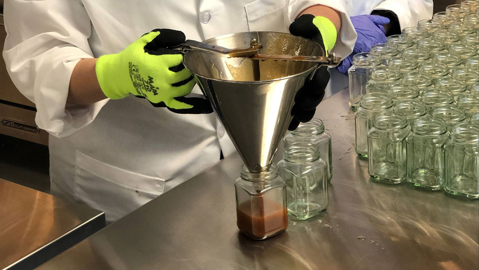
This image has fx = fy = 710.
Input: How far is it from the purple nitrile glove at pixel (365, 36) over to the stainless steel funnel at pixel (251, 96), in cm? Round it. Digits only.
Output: 69
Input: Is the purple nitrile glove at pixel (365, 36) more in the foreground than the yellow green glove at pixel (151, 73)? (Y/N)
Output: N.
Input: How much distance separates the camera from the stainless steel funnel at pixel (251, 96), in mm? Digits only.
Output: 856
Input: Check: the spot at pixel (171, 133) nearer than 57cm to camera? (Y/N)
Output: N.
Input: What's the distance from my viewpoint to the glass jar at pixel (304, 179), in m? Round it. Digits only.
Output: 1.00
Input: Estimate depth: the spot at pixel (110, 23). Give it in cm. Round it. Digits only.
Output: 121
